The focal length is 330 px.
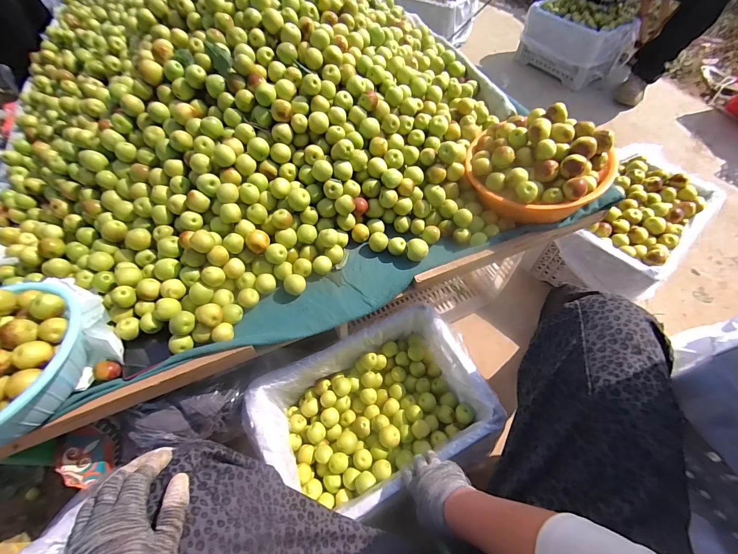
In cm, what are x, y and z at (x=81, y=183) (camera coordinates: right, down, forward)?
(-55.8, -18.1, 63.9)

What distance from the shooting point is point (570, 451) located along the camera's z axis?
42.0 centimetres

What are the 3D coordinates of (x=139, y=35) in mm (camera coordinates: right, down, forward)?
(-493, -518, 706)

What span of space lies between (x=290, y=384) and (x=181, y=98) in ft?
1.956

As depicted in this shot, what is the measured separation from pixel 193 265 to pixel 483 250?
0.528 m

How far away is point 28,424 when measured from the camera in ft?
1.456

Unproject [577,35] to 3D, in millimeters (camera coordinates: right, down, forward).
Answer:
(993, -1149, 1566)

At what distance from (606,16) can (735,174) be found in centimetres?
94.3

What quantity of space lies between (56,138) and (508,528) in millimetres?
1112

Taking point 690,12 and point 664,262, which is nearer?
point 664,262

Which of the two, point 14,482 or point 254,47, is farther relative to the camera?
point 14,482

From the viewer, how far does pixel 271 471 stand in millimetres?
439

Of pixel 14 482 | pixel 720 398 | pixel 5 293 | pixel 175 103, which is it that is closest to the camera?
pixel 720 398

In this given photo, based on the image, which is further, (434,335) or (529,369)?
(434,335)

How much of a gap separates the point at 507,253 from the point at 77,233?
0.846 m

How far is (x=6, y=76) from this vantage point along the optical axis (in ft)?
4.624

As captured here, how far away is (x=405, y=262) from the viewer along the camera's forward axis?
2.110ft

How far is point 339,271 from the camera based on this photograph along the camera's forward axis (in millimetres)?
634

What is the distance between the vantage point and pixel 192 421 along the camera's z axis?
59.7 cm

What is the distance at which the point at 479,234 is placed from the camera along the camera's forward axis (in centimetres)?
64.1

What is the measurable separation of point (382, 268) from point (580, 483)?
0.430 metres

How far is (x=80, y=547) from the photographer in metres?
0.283

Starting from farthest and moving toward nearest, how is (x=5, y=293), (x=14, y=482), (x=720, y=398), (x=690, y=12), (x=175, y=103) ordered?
1. (x=690, y=12)
2. (x=14, y=482)
3. (x=175, y=103)
4. (x=5, y=293)
5. (x=720, y=398)
